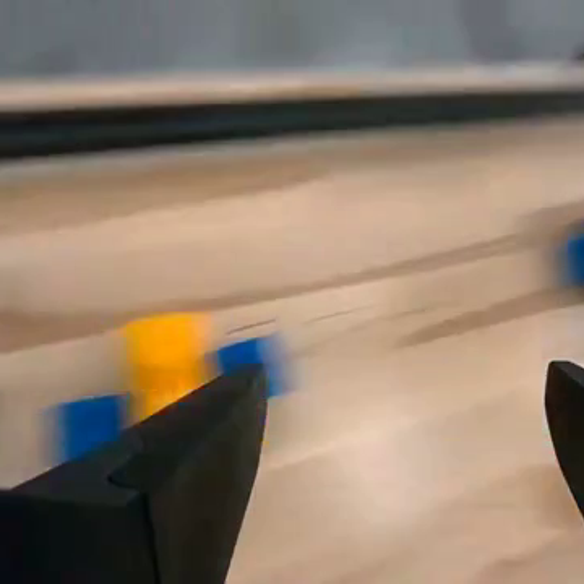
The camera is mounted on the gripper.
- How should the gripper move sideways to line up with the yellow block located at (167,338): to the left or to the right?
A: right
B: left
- B
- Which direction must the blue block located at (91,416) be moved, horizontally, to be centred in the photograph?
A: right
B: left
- A
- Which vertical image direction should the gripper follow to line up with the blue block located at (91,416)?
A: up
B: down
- B
